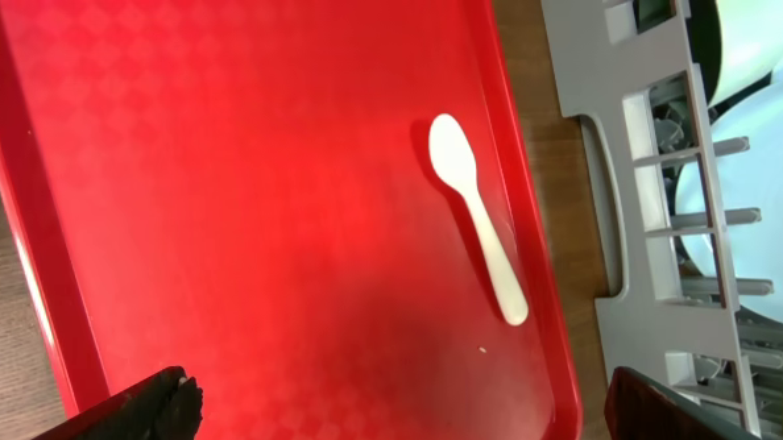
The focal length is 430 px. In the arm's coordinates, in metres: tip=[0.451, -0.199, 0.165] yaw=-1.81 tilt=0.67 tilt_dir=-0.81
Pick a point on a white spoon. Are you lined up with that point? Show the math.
White spoon: at (489, 240)
Spot straight below the gripper: (285, 317)
Offset right in the image: about 0.136 m
Offset up in the image: about 0.052 m
Image right, in the arm's axes = (cos(yaw), sin(yaw)) = (cos(-1.81), sin(-1.81)) = (-0.237, -0.972)
Image up, in the arm's axes = (-sin(yaw), cos(yaw)) = (0.972, -0.237)
Move = offset right * image right + offset up * image up = 0.136 * (-0.237, -0.972) + 0.052 * (0.972, -0.237) = (0.018, -0.145) m
New position = tip + move = (0.451, -0.199) + (0.018, -0.145) = (0.469, -0.344) m
Distance to move = sqrt(0.018^2 + (-0.145)^2) = 0.146 m
Lined up (within 0.02 m)? 0.146 >= 0.02, so no
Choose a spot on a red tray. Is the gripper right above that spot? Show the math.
Red tray: at (178, 198)
Spot straight below the gripper: (285, 317)
Offset right in the image: about -0.060 m
Offset up in the image: about 0.067 m
Image right, in the arm's axes = (cos(yaw), sin(yaw)) = (cos(-1.81), sin(-1.81)) = (-0.237, -0.972)
Image up, in the arm's axes = (-sin(yaw), cos(yaw)) = (0.972, -0.237)
Move = offset right * image right + offset up * image up = -0.060 * (-0.237, -0.972) + 0.067 * (0.972, -0.237) = (0.079, 0.042) m
New position = tip + move = (0.451, -0.199) + (0.079, 0.042) = (0.530, -0.157) m
Distance to move = sqrt(0.079^2 + 0.042^2) = 0.089 m
Lined up (within 0.02 m)? 0.089 >= 0.02, so no
